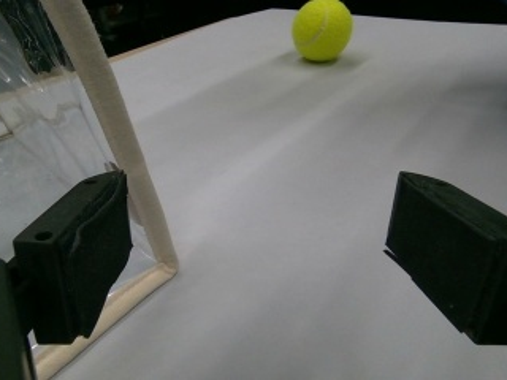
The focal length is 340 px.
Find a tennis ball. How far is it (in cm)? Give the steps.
Position in the image: (324, 19)
Edges: (292, 30), (350, 30)
Size in the image = 350 - 292 = 58 px
Actual size ≈ 6.3 cm
Distance = focal length × actual size / size in the image = 340 × 6.3 / 58 = 36.9 cm
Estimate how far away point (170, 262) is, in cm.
17.3
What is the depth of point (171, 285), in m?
0.17
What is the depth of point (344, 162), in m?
0.24
